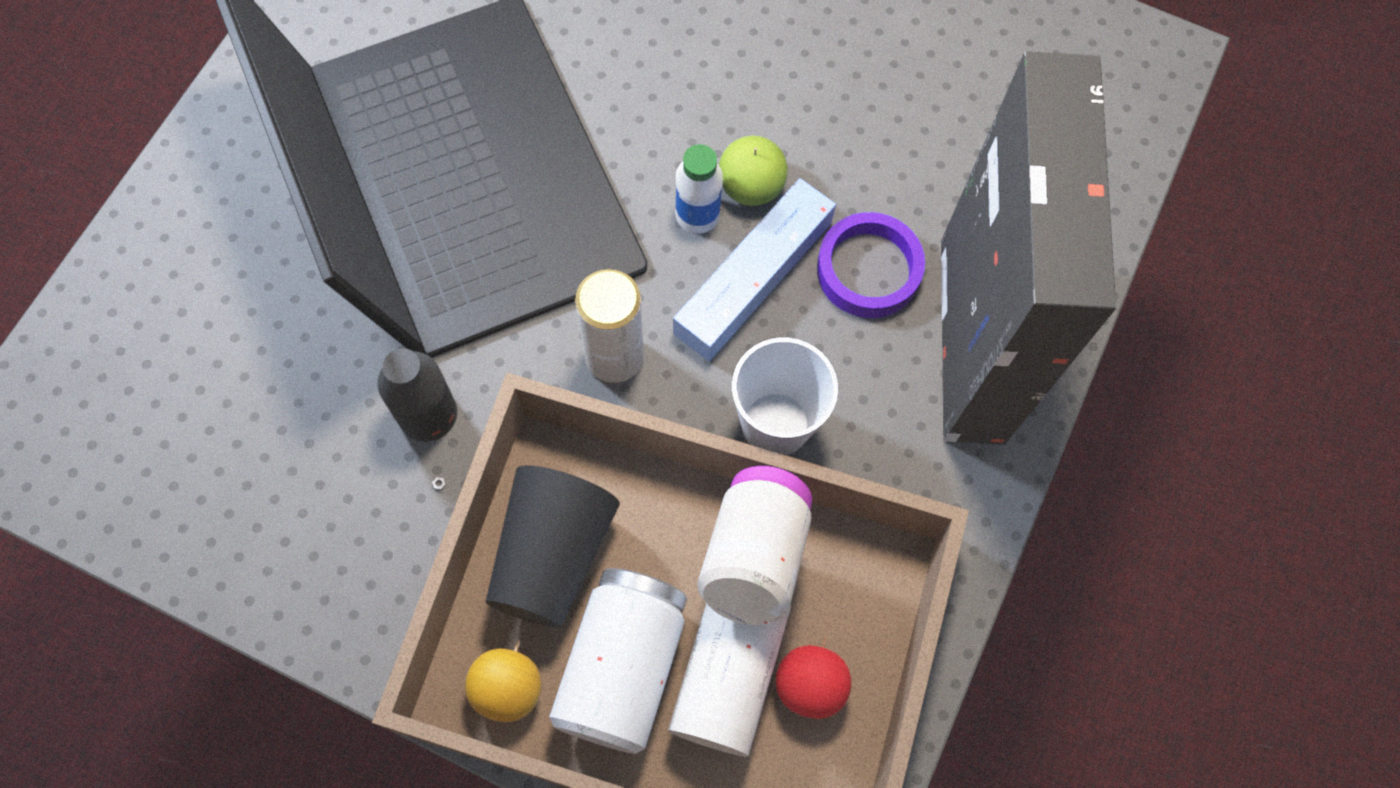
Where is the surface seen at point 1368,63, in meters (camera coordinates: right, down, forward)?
(1.155, -0.571, 2.216)

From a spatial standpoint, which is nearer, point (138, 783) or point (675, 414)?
point (675, 414)

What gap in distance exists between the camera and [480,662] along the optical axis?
1020 mm

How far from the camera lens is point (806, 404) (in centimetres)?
113.7

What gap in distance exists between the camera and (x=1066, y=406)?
45.65 inches

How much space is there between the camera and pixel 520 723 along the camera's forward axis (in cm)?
105.3

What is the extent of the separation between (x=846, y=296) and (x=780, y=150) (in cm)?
15.1

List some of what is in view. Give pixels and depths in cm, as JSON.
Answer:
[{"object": "bottle", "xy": [417, 395], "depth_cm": 105.0}, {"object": "cup", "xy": [547, 543], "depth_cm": 101.8}]

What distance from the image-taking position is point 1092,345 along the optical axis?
118.0 cm

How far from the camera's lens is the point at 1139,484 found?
1.951 m

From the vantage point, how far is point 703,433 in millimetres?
1065

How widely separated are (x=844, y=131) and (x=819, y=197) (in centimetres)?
10.6

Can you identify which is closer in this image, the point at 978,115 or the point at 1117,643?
the point at 978,115

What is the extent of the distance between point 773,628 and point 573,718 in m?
0.173

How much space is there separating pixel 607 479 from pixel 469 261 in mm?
244

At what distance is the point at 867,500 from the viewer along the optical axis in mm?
1067

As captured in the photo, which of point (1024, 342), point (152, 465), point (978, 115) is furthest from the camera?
point (978, 115)

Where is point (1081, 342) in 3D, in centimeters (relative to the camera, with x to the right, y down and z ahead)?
(27.3, -3.7, 91.6)
